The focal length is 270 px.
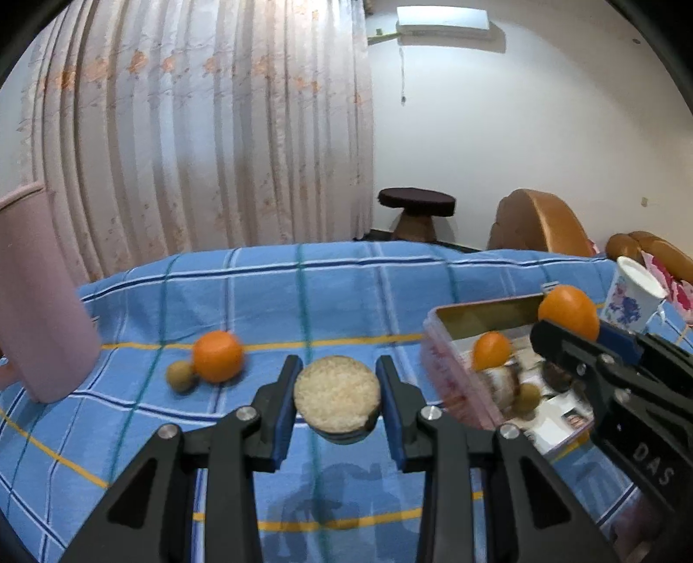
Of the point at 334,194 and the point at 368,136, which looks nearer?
the point at 334,194

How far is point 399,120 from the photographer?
2.10m

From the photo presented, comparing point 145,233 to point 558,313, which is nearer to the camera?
point 558,313

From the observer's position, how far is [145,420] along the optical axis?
0.15 metres

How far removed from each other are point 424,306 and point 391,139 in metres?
2.40

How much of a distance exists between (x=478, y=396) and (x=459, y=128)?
8.123 ft

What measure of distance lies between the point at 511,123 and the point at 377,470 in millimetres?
2605

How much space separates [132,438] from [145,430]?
0.01m

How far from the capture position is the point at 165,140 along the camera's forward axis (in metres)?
0.72

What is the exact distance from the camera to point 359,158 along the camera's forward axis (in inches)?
83.13

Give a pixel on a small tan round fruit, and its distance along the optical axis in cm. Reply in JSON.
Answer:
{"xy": [181, 376], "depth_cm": 17.8}

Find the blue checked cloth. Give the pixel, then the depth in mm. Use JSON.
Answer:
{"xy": [346, 285], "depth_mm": 263}

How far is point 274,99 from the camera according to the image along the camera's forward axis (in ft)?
3.60

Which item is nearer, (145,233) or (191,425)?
(191,425)

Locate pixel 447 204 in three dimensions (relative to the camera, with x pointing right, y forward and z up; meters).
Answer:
(0.752, 1.825, 0.581)

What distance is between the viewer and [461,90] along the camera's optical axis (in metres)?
1.74

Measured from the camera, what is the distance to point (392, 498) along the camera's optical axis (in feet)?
0.39

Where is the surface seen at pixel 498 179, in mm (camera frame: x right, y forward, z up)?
(1370, 1992, 936)

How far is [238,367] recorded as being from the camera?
199mm

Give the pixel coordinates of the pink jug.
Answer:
[37,303]
